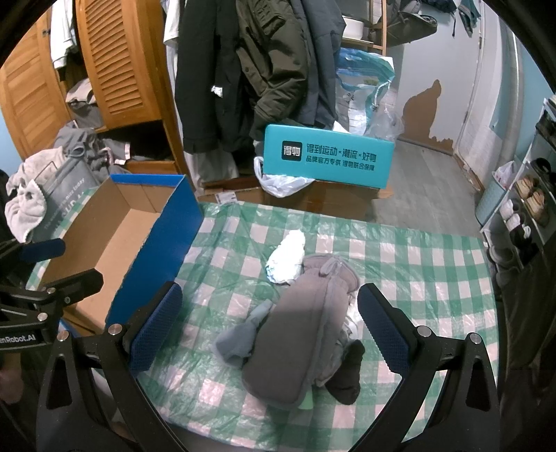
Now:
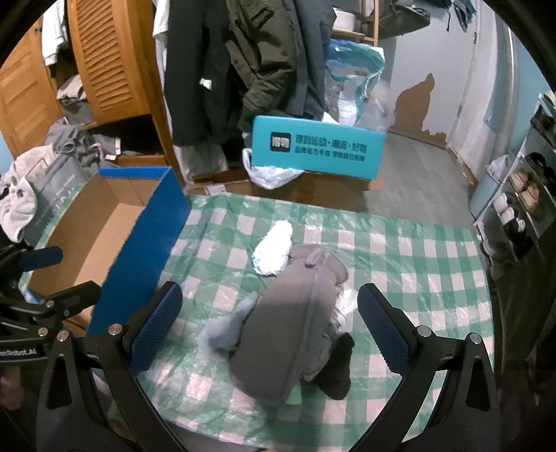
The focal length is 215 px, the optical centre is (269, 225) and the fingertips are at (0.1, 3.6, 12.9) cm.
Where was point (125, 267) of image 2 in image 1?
[139, 275]
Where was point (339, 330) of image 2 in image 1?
[350, 337]
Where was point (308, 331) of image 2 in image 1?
[322, 339]
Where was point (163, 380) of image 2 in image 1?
[176, 386]
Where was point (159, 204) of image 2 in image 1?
[173, 211]
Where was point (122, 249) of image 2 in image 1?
[137, 257]
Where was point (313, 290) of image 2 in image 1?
[326, 298]
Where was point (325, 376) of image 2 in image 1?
[335, 381]
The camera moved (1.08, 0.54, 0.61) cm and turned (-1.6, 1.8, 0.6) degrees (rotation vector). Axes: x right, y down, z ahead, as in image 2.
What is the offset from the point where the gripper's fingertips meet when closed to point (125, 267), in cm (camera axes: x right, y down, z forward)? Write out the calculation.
Match in image 1: (139, 275)
Lens distortion: too large to triangulate
Depth ≈ 23.1 cm
Right of the camera ≈ -18.8 cm
Down from the camera ≈ 5.6 cm
From the fingertips = (right, down, depth) − fingertips = (-18.8, 5.6, 23.1) − (0.1, 3.6, 12.9) = (-18.9, 2.0, 10.2) cm
Between the fingers? no
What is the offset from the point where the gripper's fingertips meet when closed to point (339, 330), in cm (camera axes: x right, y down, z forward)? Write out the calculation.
Match in image 1: (350, 337)
Lens distortion: too large to triangulate
Depth ≈ 23.3 cm
Right of the camera ≈ 8.7 cm
Down from the camera ≈ 13.1 cm
From the fingertips = (right, down, depth) − fingertips = (8.7, 13.1, 23.3) − (0.1, 3.6, 12.9) = (8.6, 9.5, 10.4) cm
Between the fingers? no
